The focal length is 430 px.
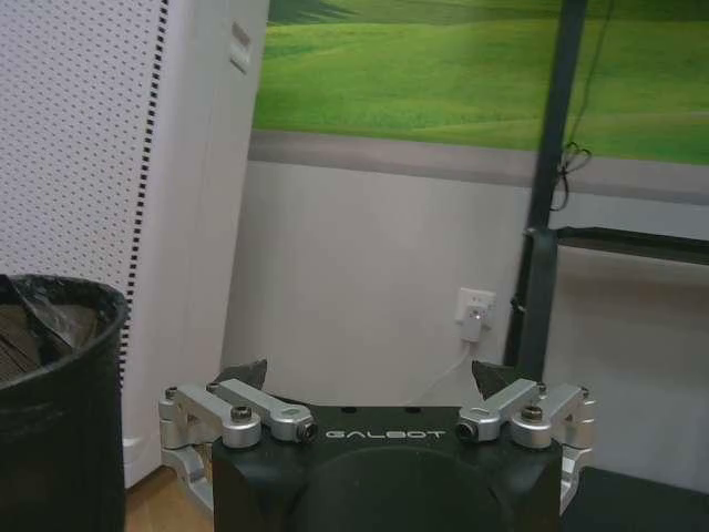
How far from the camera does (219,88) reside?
77.2 centimetres

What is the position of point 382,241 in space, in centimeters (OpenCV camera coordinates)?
(8.3, -7.2, 109.8)

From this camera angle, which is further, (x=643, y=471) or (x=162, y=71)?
(x=643, y=471)

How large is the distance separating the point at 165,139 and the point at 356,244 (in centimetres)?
55.9

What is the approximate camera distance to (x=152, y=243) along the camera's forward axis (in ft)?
2.215

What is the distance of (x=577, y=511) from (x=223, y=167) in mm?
909

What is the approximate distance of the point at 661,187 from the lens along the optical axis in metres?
0.943

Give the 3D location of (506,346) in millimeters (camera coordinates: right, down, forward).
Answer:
(331, 162, 913)

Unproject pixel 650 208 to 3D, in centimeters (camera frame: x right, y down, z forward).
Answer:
(66.4, -13.4, 95.0)

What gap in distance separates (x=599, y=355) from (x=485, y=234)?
1.235 ft

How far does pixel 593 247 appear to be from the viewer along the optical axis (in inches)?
33.38

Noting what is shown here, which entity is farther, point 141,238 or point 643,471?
point 643,471

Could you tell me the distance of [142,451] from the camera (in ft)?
2.361

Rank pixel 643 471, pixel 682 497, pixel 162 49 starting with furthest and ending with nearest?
pixel 643 471, pixel 682 497, pixel 162 49

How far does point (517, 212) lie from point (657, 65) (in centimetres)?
42.3

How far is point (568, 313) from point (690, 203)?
1.126 ft

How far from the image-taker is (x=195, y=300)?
807mm

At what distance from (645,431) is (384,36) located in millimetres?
1117

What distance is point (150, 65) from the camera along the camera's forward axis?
0.647 meters

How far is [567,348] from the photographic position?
39.44 inches

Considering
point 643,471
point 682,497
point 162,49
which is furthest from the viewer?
point 643,471

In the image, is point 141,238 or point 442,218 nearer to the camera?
point 141,238

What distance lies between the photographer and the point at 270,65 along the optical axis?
115.7cm
